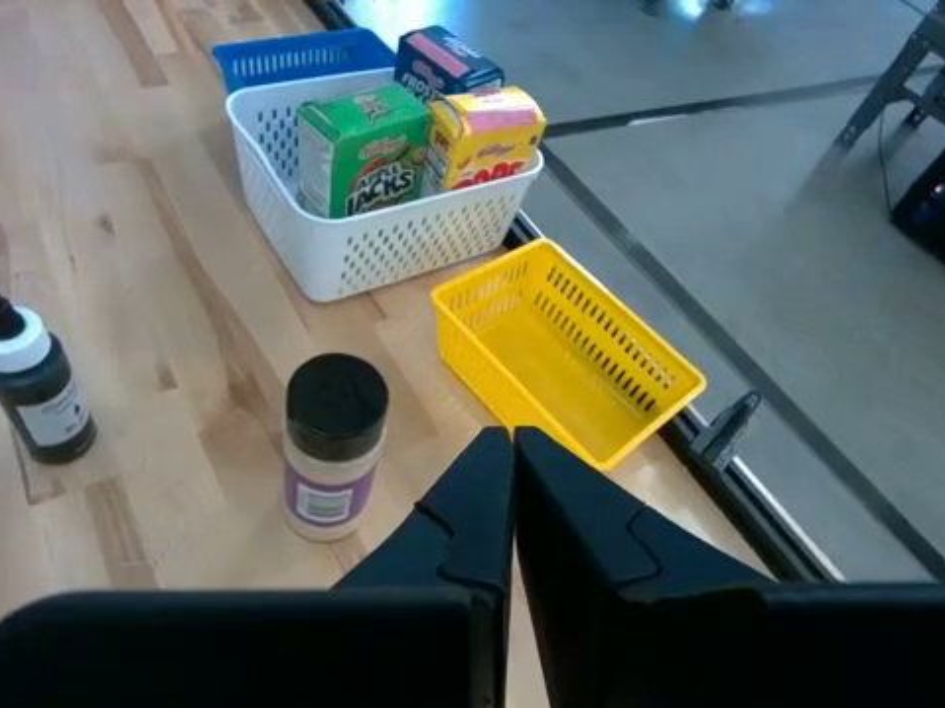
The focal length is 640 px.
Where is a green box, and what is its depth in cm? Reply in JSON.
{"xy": [360, 129], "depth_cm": 37.4}
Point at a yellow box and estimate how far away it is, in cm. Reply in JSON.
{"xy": [488, 121], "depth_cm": 41.2}
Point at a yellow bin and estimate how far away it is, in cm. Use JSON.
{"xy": [575, 373], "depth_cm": 45.4}
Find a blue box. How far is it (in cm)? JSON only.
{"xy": [442, 68], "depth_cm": 43.5}
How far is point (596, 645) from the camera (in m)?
0.064
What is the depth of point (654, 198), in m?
2.068
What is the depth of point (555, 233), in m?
1.852
